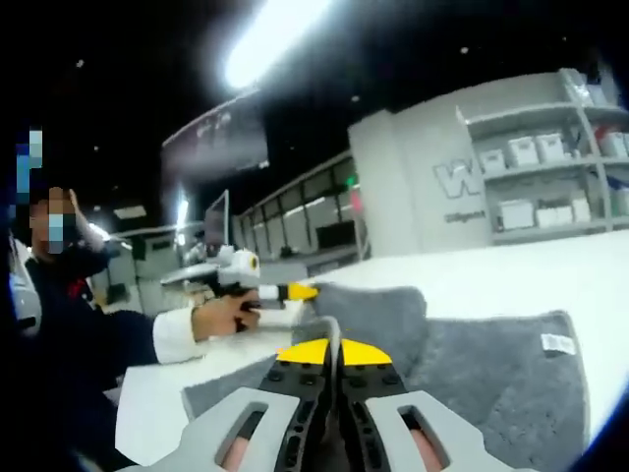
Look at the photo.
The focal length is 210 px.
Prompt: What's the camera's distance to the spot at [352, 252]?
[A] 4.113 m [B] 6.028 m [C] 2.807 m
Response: [C]

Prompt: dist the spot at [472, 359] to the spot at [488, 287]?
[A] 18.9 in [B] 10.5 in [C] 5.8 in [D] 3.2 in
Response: [B]

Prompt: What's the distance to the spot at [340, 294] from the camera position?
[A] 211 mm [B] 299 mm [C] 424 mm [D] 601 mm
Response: [B]

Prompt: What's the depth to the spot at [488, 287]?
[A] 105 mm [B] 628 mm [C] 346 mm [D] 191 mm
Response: [C]

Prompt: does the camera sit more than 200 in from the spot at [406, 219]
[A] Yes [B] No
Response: [B]

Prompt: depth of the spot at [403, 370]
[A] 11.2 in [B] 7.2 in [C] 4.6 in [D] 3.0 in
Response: [B]

